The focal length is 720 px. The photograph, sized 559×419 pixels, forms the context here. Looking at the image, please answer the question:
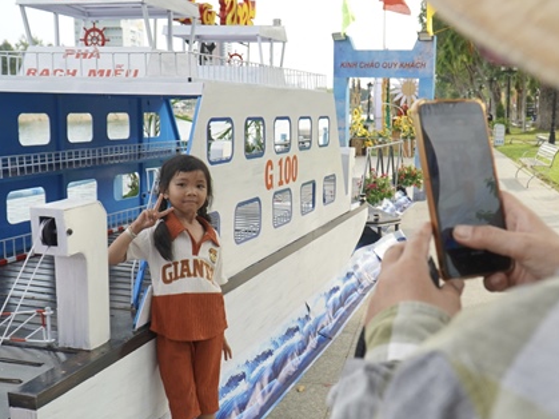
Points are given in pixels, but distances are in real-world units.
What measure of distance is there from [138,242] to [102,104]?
3.40 meters

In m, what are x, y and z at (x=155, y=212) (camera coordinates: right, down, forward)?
(-0.71, 0.02, 4.19)

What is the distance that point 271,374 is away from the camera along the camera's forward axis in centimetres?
602

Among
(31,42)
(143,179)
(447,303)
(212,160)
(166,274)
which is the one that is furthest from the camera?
(143,179)

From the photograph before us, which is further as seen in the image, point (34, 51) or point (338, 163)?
point (338, 163)

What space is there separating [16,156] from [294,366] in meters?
2.94

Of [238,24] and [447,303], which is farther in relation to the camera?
[238,24]

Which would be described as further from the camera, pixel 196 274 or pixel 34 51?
pixel 34 51

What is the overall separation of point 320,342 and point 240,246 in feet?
6.79

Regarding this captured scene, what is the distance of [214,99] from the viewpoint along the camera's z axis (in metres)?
4.85

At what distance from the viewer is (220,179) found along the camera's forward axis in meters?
5.12

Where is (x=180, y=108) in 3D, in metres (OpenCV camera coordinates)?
(-1.35, -1.38, 10.01)

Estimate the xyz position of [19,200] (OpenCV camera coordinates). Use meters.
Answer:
(-2.38, -0.08, 6.80)

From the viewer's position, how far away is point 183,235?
13.7 feet

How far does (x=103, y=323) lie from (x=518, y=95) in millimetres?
69252

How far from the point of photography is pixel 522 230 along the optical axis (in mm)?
1251

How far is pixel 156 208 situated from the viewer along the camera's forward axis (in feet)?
14.0

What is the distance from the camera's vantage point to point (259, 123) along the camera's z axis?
5.96 meters

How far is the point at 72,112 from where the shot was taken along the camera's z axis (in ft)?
22.2

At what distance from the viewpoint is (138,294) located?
174 inches

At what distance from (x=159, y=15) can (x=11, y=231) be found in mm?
2217

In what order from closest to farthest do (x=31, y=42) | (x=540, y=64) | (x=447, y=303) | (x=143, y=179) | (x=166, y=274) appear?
(x=540, y=64) < (x=447, y=303) < (x=166, y=274) < (x=31, y=42) < (x=143, y=179)

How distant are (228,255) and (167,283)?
1220 mm
